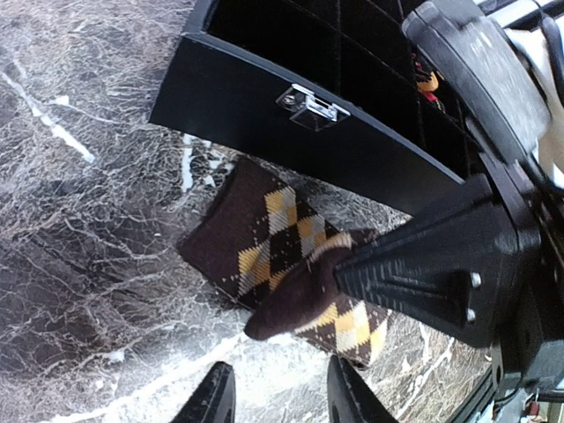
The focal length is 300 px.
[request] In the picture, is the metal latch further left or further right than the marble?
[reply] Right.
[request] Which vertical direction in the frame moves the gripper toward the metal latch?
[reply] Up.
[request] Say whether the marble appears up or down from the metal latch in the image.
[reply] Down.
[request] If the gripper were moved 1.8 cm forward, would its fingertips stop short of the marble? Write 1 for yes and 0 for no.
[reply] 1
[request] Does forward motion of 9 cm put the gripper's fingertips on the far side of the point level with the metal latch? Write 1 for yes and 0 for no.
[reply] 1
